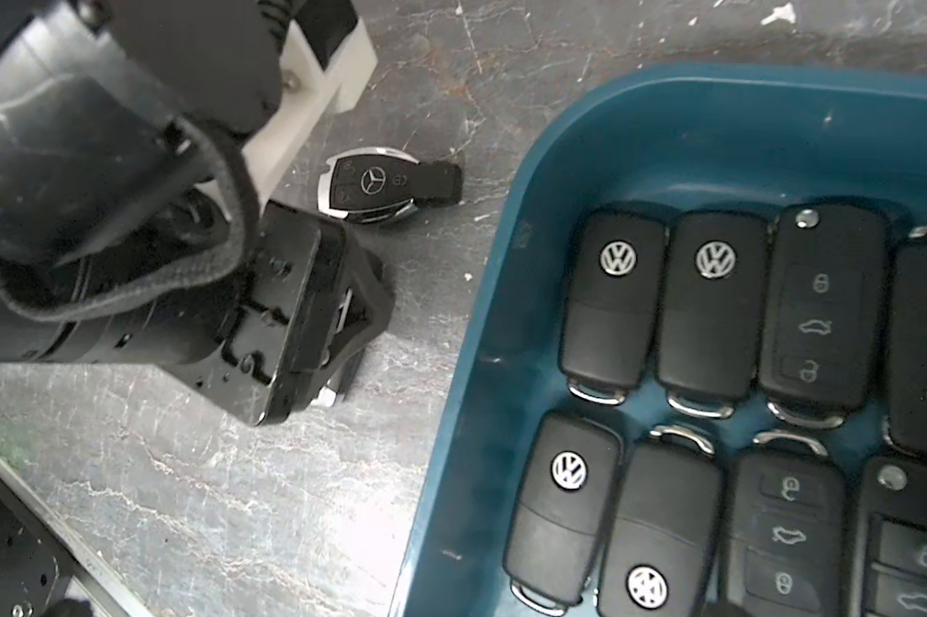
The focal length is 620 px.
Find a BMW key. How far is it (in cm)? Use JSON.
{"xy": [616, 261], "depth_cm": 23.3}
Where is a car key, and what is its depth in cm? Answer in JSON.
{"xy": [659, 552], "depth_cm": 21.0}
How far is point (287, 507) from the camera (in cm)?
30.5
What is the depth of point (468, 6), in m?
0.306
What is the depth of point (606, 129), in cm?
21.0
